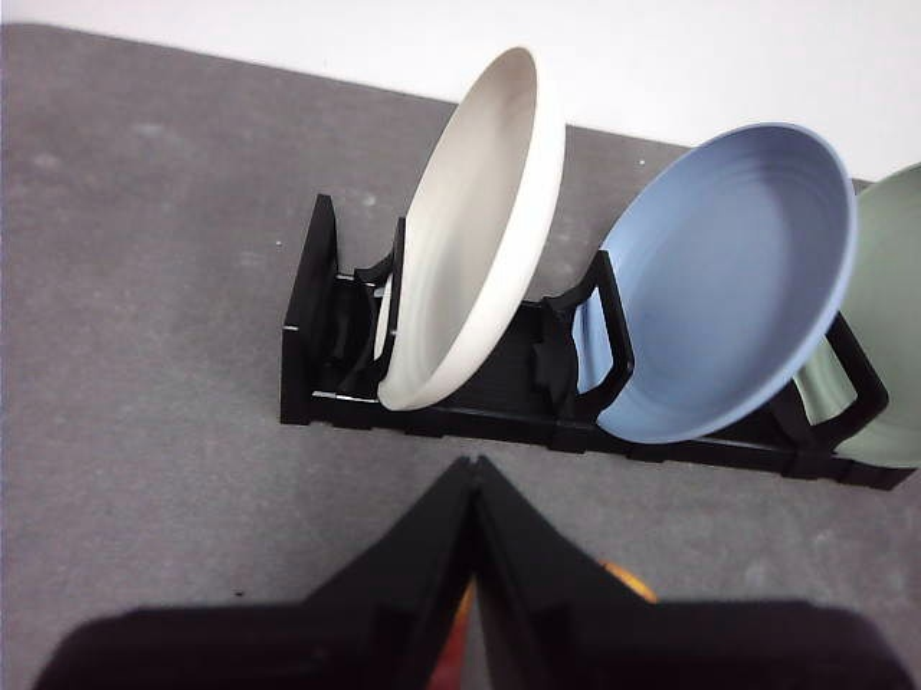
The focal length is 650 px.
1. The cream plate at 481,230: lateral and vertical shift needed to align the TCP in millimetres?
Right by 5 millimeters, up by 4 millimeters.
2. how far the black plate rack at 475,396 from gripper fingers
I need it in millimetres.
295 millimeters.
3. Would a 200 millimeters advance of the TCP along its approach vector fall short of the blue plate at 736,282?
Yes.
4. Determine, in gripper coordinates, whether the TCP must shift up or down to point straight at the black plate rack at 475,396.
Down.
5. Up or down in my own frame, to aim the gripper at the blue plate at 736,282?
Down.
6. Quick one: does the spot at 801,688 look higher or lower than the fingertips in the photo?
Lower.
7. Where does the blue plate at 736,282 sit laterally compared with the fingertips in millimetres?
Right by 154 millimeters.
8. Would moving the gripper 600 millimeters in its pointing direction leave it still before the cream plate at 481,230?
No.
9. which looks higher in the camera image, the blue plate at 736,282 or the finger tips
The blue plate at 736,282.
